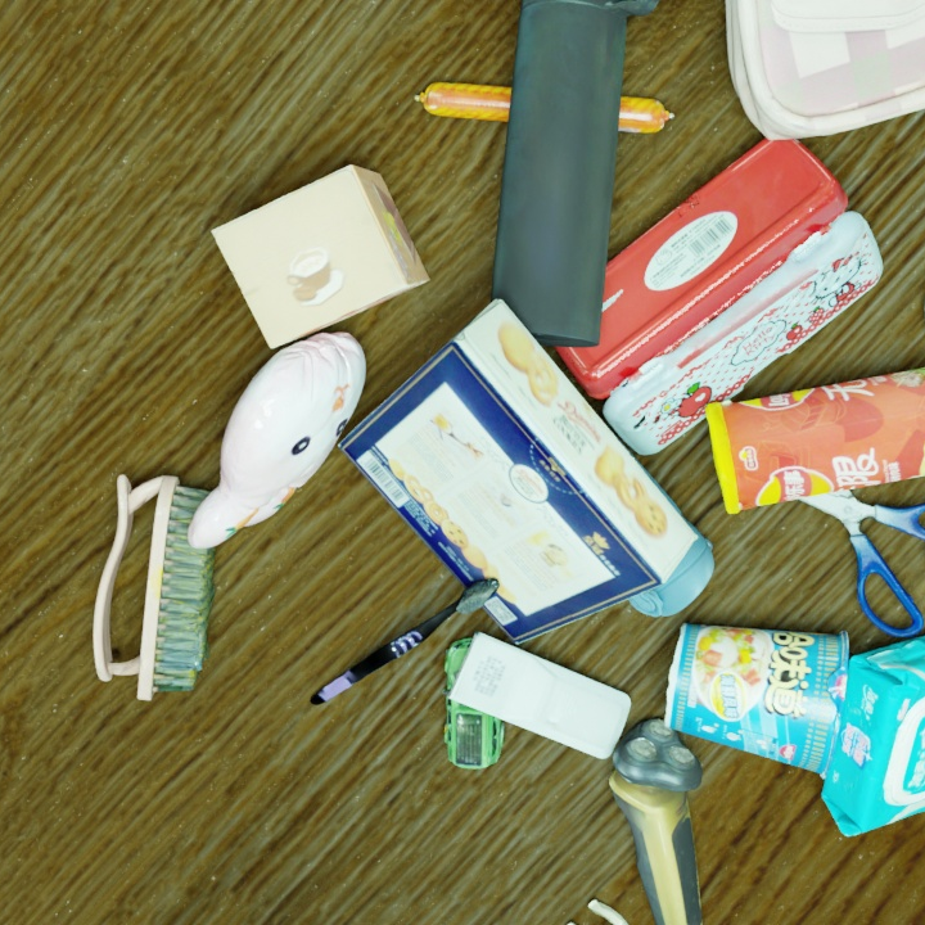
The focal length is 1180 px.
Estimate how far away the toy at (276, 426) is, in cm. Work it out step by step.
Edges: (339, 332), (216, 546)
True size across the line of sight ≈ 15.6 cm
Size in pixels = √((339 - 216)² + (546 - 332)²) = 247 px
Depth = focal length × true size / size in pixels = 1180 × 15.6 / 247 = 74.5 cm
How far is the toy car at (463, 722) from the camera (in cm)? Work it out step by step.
Edges: (471, 638), (472, 769)
True size across the line of sight ≈ 9.0 cm
Size in pixels = √((472 - 471)² + (769 - 638)²) = 131 px
Depth = focal length × true size / size in pixels = 1180 × 9.0 / 131 = 81.1 cm
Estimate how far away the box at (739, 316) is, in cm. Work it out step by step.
Edges: (588, 391), (844, 192)
True size across the line of sight ≈ 20.8 cm
Size in pixels = √((844 - 588)² + (391 - 192)²) = 324 px
Depth = focal length × true size / size in pixels = 1180 × 20.8 / 324 = 75.8 cm
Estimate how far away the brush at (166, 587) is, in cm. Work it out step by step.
Edges: (169, 475), (140, 699)
True size across the line of sight ≈ 15.1 cm
Size in pixels = √((169 - 140)² + (699 - 475)²) = 226 px
Depth = focal length × true size / size in pixels = 1180 × 15.1 / 226 = 78.8 cm
